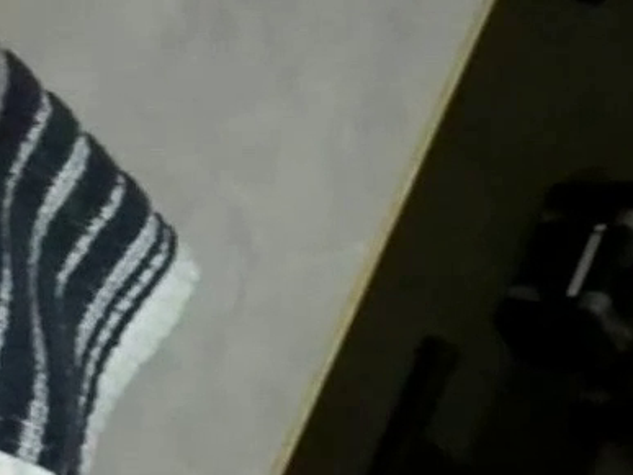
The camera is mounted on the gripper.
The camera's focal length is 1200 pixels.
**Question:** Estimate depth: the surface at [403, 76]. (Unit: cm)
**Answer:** 52.7cm

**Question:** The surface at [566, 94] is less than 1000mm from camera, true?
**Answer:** no

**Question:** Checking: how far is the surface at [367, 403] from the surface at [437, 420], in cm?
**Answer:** 22.1cm

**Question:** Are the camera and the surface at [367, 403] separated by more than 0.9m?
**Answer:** yes

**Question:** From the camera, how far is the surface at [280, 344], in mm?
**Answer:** 475mm

